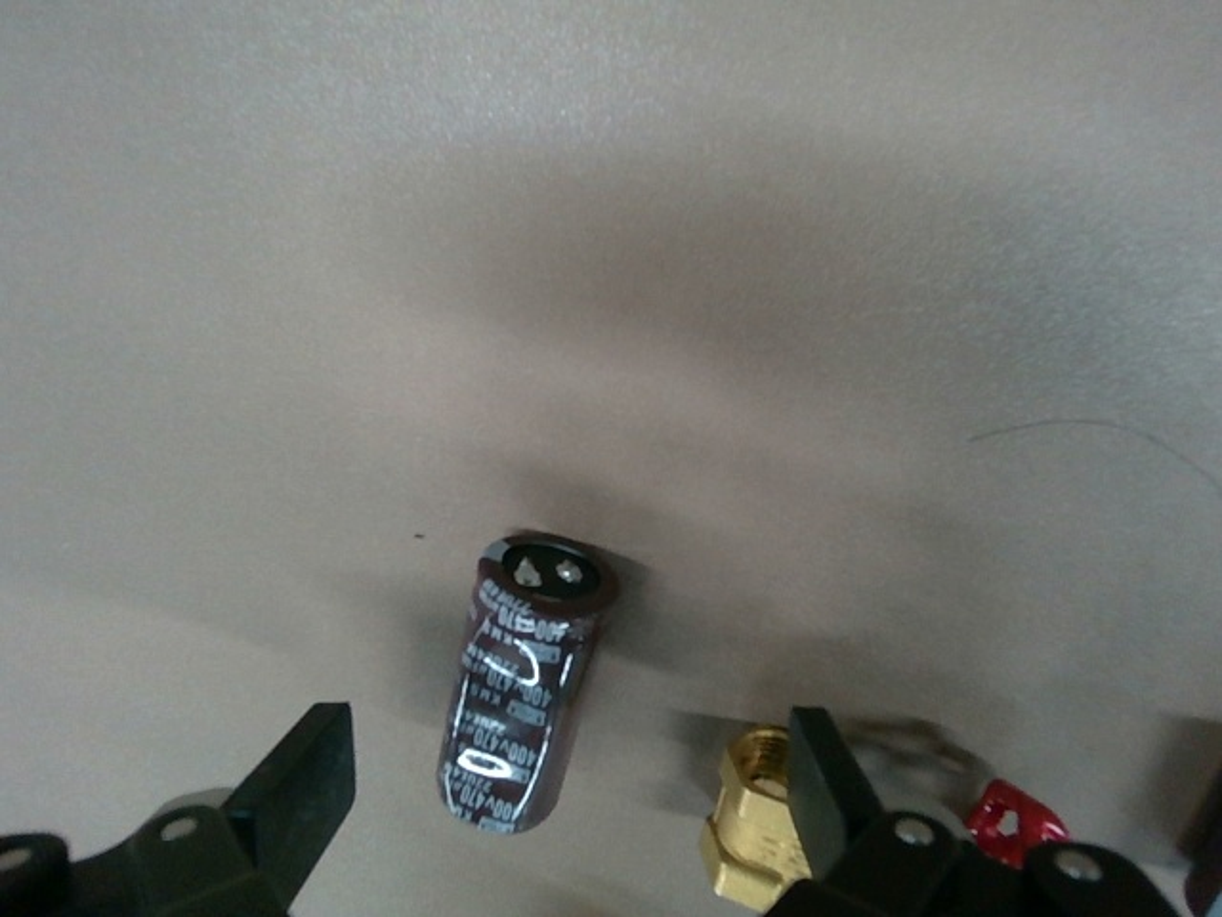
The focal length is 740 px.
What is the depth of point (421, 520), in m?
0.168
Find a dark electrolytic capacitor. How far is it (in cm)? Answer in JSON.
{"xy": [545, 591], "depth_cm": 14.7}
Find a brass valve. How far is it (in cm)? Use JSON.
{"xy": [753, 854], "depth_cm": 17.0}
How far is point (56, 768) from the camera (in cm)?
20.5
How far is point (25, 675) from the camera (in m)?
0.193
